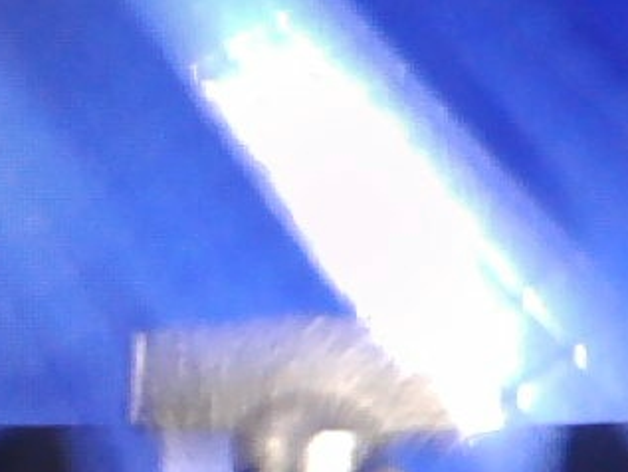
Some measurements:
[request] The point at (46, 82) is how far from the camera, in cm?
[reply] Around 33.1 cm
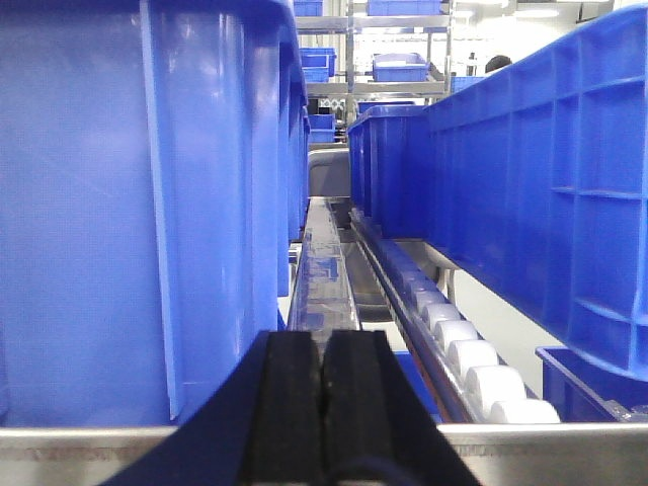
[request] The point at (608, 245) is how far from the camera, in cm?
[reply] Around 24.2 cm
